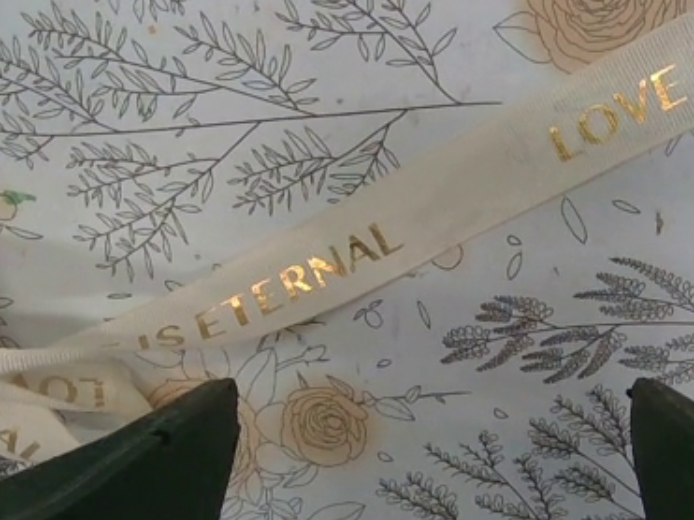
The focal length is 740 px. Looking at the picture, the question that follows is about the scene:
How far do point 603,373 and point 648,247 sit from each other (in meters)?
0.036

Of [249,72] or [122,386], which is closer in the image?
[249,72]

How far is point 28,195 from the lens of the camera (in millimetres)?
227

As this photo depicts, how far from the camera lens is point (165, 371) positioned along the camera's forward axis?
0.229 m

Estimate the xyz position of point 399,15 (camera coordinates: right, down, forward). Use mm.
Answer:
(13, -61, 187)

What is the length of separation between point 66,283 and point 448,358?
0.116 meters

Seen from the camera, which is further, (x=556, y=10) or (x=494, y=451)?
(x=494, y=451)

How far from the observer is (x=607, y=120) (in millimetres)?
178

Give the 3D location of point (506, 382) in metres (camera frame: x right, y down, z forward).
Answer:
(0.044, 0.034, 0.200)

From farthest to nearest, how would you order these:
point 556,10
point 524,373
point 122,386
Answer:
point 122,386, point 524,373, point 556,10

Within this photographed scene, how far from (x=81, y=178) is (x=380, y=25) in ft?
0.317

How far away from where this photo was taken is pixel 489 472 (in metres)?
0.208

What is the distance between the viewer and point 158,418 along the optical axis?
12.1cm

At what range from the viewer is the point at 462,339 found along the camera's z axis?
0.201 meters

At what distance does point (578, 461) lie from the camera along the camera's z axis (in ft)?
0.654

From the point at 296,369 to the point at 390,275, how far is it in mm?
41

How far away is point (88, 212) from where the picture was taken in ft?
0.731

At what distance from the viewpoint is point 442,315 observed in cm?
20.1

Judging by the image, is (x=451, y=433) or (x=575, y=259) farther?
(x=451, y=433)

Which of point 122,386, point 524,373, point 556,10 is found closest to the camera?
point 556,10

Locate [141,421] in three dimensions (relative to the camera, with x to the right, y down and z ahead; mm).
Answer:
(-33, 26, 121)

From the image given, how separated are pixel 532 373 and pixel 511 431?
0.019m

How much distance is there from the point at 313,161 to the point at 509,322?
0.068 m
